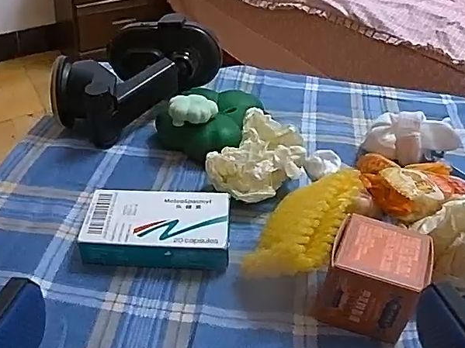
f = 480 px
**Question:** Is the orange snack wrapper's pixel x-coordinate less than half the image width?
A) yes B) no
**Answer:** B

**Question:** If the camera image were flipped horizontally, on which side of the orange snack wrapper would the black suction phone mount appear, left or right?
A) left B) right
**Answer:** B

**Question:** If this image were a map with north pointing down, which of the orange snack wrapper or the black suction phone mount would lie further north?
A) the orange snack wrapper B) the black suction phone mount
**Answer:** A

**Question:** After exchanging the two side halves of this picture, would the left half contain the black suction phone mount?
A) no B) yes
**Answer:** A

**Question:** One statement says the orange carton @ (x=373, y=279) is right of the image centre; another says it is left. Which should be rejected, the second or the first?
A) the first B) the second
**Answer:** B

